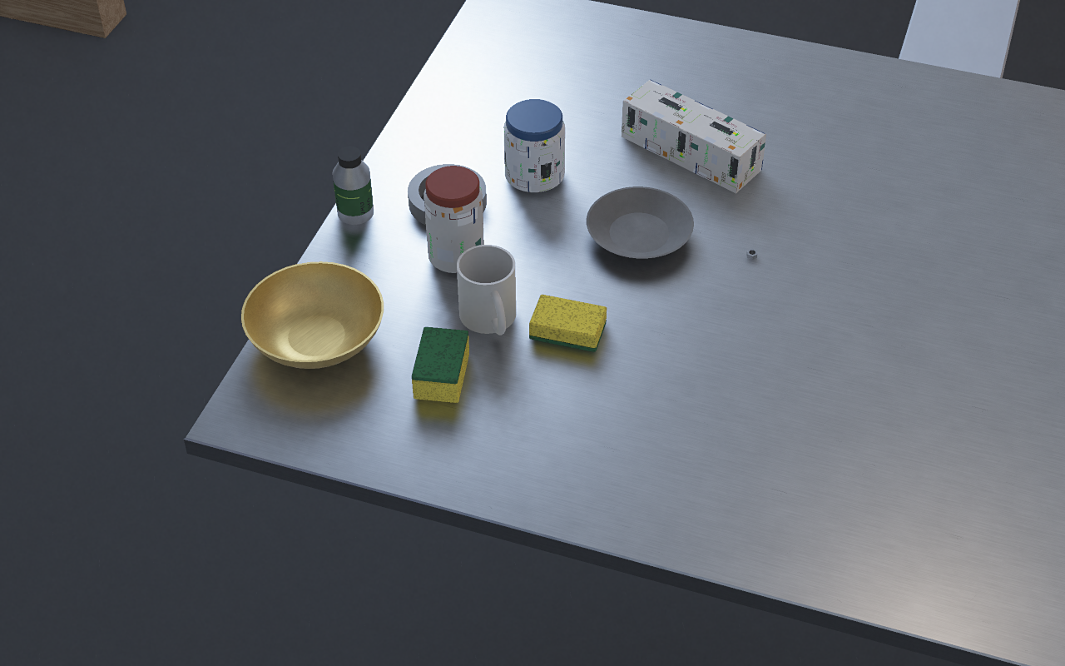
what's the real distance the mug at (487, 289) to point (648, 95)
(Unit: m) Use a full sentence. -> As the crow flies, the mug at (487, 289) to point (648, 95) is 0.45 m.
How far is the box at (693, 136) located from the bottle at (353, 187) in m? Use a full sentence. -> The real-world distance between the box at (693, 136) and the bottle at (353, 187) is approximately 0.46 m.
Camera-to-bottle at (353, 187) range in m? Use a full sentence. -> By my estimate, the bottle at (353, 187) is 2.11 m from the camera.
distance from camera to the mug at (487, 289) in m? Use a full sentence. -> Seen from the camera, the mug at (487, 289) lies at a depth of 1.96 m.
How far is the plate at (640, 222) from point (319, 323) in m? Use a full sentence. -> The segment joining the plate at (640, 222) and point (319, 323) has a length of 0.45 m.
